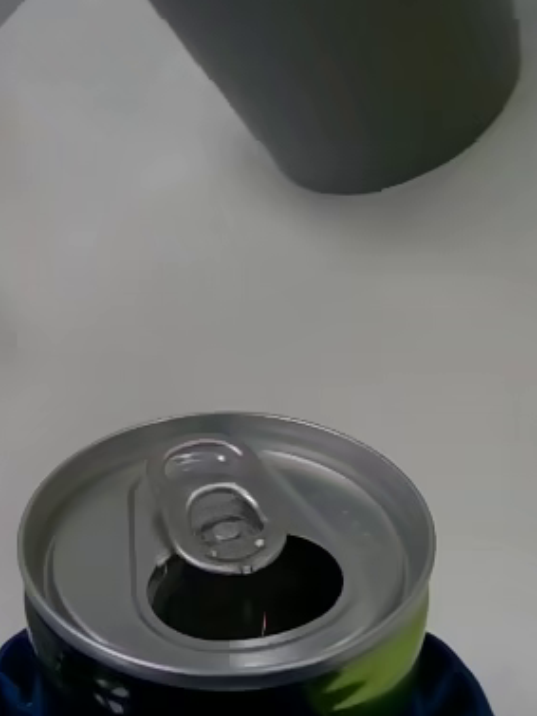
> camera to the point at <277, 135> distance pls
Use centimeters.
41.6 cm
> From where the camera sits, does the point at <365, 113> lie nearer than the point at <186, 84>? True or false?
true
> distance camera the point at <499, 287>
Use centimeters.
36.2 cm
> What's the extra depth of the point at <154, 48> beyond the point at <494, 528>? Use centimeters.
34.3 cm
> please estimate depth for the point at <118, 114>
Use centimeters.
61.4 cm
